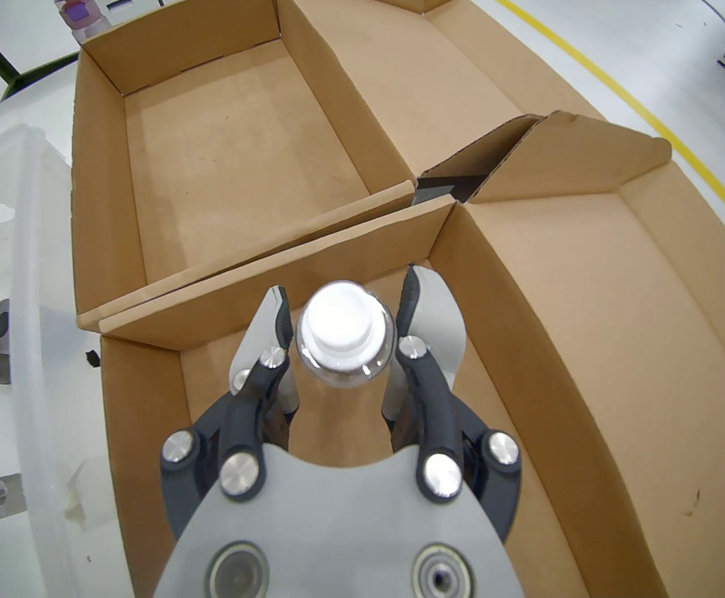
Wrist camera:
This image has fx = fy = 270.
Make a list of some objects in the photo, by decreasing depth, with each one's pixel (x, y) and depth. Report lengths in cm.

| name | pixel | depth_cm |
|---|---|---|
| brown cardboard box | [211, 137] | 27.1 |
| brown cardboard box | [583, 273] | 16.0 |

